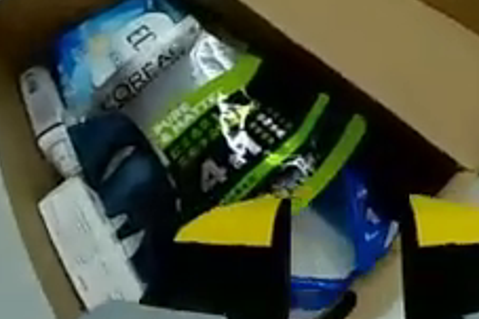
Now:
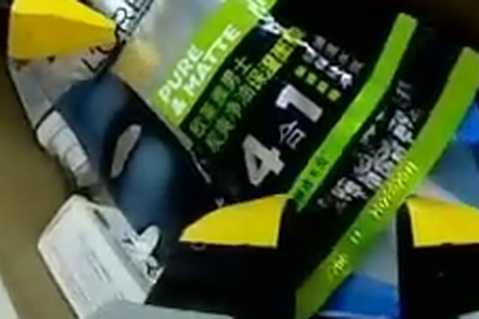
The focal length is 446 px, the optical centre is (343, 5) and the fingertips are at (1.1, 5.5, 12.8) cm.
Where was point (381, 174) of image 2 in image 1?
[290, 190]
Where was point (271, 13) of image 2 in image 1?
[242, 89]
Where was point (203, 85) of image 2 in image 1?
[185, 126]
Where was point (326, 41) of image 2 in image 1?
[273, 109]
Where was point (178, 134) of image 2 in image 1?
[161, 155]
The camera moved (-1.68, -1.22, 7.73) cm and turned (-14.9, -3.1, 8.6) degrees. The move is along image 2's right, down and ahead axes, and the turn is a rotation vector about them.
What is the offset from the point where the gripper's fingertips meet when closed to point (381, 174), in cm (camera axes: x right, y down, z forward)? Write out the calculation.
Same point in image 1: (290, 190)
Lens distortion: too large to triangulate
Depth ≈ 11.9 cm
Right of the camera ≈ 1.1 cm
Down from the camera ≈ 4.8 cm
From the fingertips = (right, down, depth) - fingertips = (1.1, 4.8, 11.9) - (1.1, 5.5, 12.8) = (0.0, -0.7, -0.9) cm
Would closing now pinch that exact spot? yes
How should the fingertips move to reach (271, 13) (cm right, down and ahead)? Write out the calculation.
Same point in image 1: (242, 89)
Lens distortion: too large to triangulate
Depth ≈ 15.1 cm
Right of the camera = (x - centre x) × depth / focal length = (271 - 343) × 15.1 / 446 = -2.4 cm
Down from the camera = (y - centre y) × depth / focal length = (13 - 5) × 15.1 / 446 = 0.3 cm
From the fingertips = (right, down, depth) - fingertips = (-2.4, 0.3, 15.1) - (1.1, 5.5, 12.8) = (-3.5, -5.2, 2.3) cm
Would closing now pinch that exact spot? no
